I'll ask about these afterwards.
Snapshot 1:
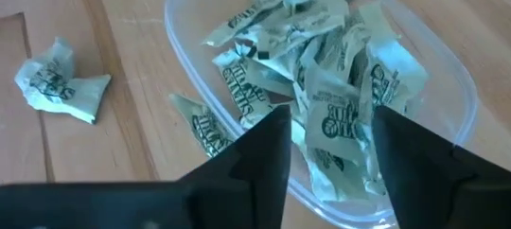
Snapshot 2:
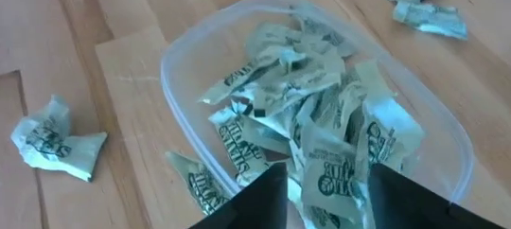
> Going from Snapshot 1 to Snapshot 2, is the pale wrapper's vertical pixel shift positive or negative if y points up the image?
negative
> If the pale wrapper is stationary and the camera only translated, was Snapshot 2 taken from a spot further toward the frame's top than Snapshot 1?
yes
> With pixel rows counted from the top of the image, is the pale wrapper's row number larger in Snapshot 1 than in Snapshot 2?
no
